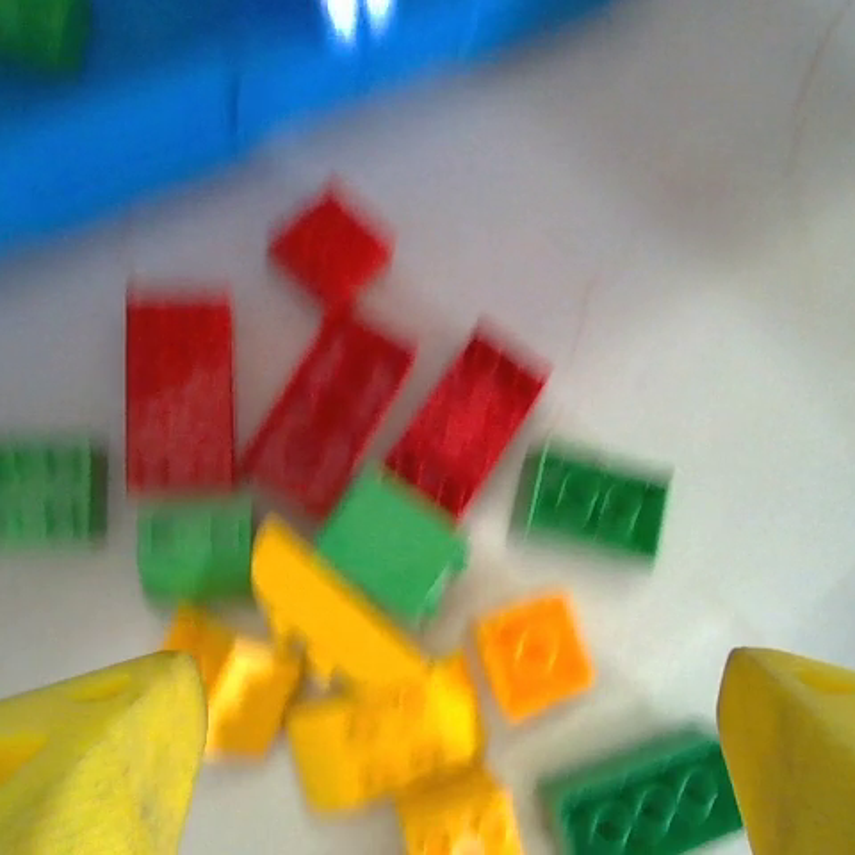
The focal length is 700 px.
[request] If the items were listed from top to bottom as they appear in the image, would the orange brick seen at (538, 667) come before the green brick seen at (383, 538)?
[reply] no
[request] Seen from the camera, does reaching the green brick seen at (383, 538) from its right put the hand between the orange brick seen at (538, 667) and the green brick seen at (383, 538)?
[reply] yes
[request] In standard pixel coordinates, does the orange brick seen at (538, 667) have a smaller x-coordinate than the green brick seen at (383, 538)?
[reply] no
